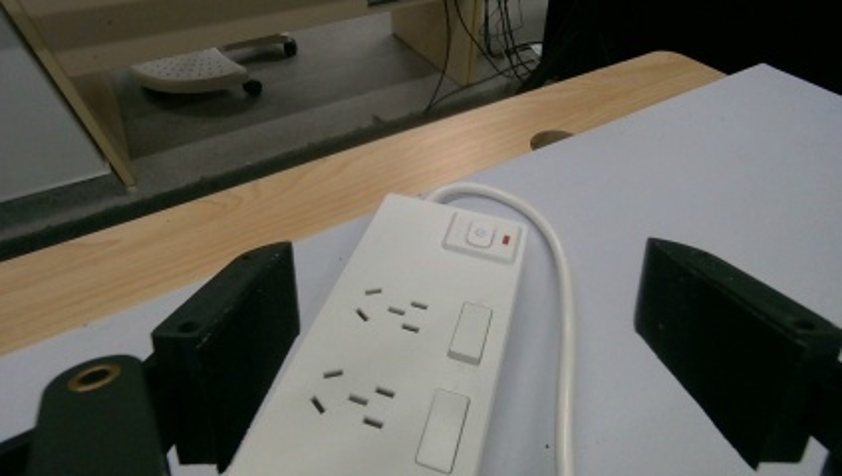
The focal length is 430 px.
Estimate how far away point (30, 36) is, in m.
0.942
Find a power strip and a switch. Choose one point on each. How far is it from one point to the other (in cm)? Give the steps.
Power strip: at (376, 409), depth ≈ 17.0 cm
Switch: at (447, 409), depth ≈ 16.9 cm
Difference in the image plane ≈ 2.8 cm
Depth difference = 17.0 - 16.9 = 0.1 cm
Distance = √(difference in the image plane² + depth difference²) = √(2.8² + 0.1²) = 2.8 cm
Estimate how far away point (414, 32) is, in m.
1.819
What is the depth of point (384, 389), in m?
0.175
